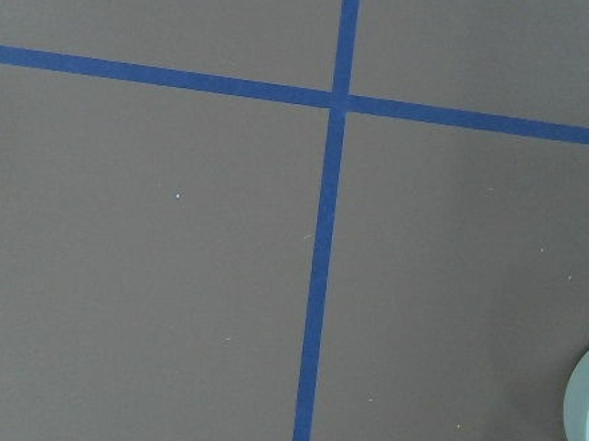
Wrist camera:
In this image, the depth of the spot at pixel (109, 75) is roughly 350mm.
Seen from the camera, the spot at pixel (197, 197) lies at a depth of 355mm.
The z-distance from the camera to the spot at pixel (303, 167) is 362mm.
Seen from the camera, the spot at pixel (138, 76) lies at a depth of 352mm.
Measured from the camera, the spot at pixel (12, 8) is 345mm away.
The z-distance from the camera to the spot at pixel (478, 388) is 371mm.
